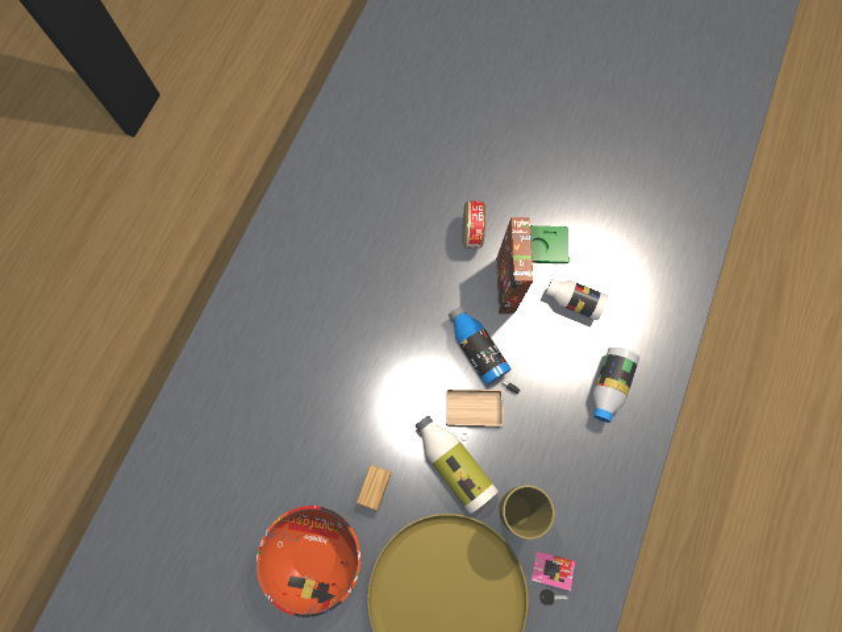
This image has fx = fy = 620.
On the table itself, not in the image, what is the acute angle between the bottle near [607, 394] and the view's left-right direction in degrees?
67
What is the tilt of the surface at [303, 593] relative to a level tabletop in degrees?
38
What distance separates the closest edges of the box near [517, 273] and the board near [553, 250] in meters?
0.024
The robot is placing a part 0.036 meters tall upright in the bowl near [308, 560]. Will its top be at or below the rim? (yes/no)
yes
